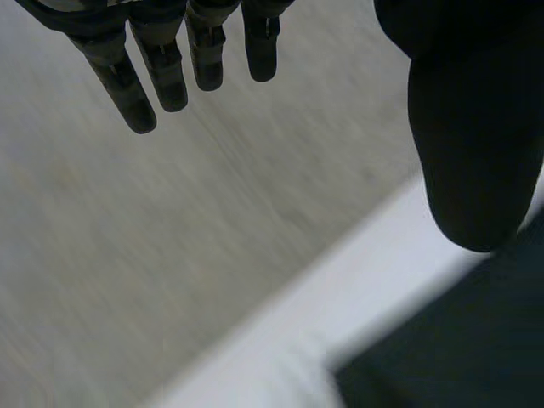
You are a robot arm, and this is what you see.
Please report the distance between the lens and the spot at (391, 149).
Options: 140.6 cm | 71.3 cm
71.3 cm
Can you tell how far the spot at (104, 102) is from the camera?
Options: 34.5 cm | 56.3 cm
56.3 cm
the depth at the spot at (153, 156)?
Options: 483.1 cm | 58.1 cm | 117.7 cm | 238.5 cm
58.1 cm
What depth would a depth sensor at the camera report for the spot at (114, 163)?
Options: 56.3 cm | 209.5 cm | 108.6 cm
56.3 cm
